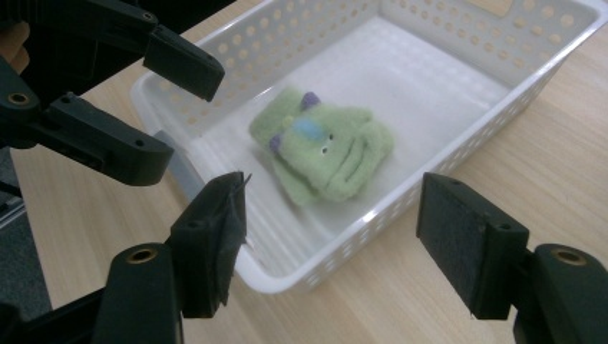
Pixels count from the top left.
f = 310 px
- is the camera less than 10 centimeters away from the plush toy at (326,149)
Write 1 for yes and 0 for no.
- 0
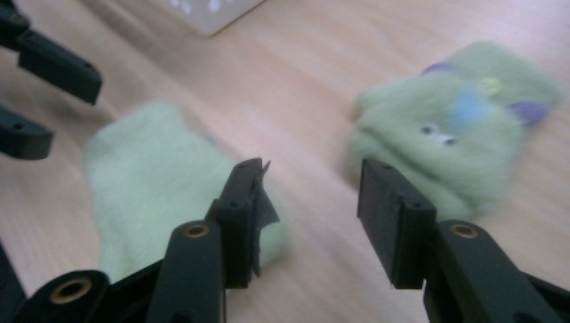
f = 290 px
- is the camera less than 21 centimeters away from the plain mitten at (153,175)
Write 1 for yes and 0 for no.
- 1
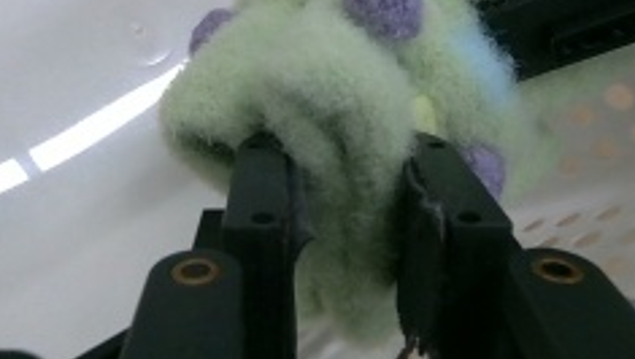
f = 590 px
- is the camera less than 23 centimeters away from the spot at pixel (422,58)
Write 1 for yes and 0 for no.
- 1
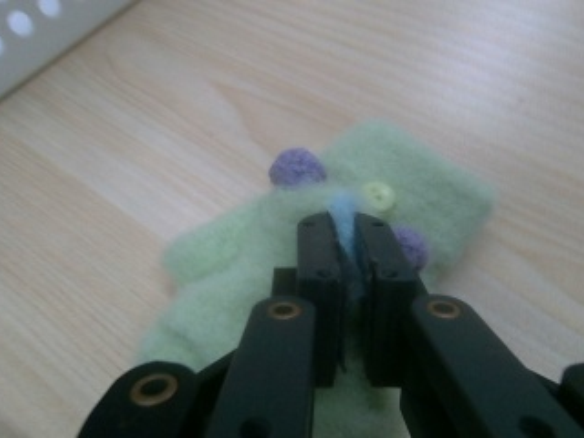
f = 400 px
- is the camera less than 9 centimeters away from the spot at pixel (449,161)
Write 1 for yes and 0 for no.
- 0
